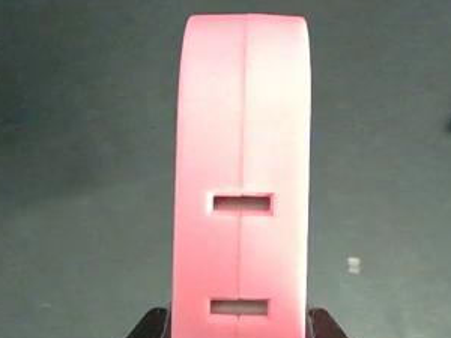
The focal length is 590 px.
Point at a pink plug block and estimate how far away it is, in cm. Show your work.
Pixel: (247, 75)
Edges: (175, 244), (306, 247)
Apparent span = √((306 − 175)² + (247 − 244)²) = 131 px
Actual span ≈ 1.8 cm
Distance from the camera = focal length × actual span ÷ apparent span = 590 × 1.8 ÷ 131 = 8.1 cm
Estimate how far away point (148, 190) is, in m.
0.161
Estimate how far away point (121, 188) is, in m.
0.158
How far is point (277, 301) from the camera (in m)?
0.082
